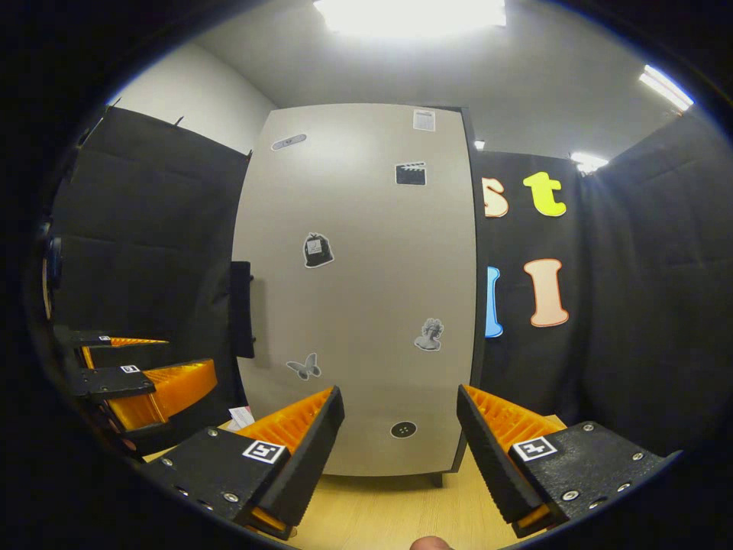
Camera-to-spot at (204, 263) range? Use cm. Digits only.
=> 90.9
Distance, the spot at (204, 263) to the spot at (318, 352)? Use cm. Digits only.
=> 89.6
From the camera's point of view, is the spot at (520, 278) or the spot at (334, 260) farther away?
=> spot at (520, 278)
Camera-to-spot at (318, 352) range? Use cm. Digits only.
=> 32.7
Report the depth value at the spot at (456, 271). Use cm. Digits only.
=> 33.6
What distance separates the spot at (395, 153) from the camera? Use cm. Digits only.
=> 34.0
